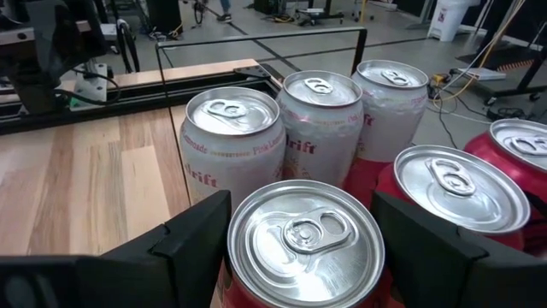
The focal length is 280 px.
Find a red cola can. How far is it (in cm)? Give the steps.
Location: (304, 256)
Opposite edges: (226, 243), (383, 243)
Span in pixels = 383 − 226 = 157 px
Real span ≈ 5.1 cm
Distance from the camera = focal length × real span / span in pixels = 280 × 5.1 / 157 = 9.1 cm
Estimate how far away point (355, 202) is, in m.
0.104
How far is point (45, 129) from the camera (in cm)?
41.9
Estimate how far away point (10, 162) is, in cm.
36.0
